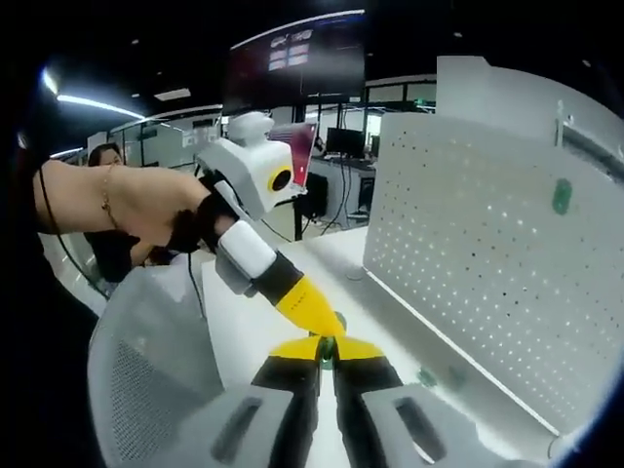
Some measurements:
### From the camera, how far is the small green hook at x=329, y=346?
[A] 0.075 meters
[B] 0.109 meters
B

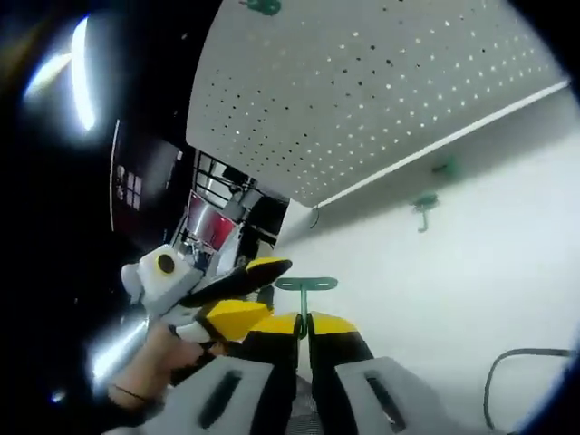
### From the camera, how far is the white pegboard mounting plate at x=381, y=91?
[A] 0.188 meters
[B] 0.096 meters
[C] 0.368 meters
A

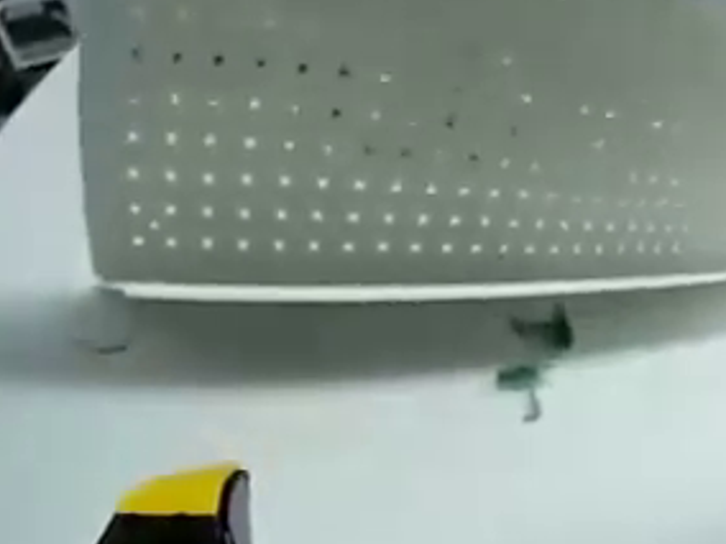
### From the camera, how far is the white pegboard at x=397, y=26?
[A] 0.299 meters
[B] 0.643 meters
A

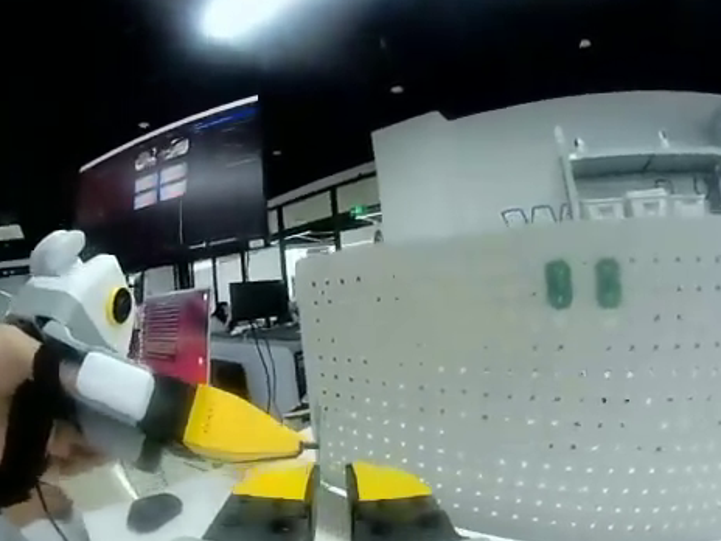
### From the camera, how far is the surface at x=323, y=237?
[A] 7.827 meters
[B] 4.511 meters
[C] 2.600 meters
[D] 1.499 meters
B

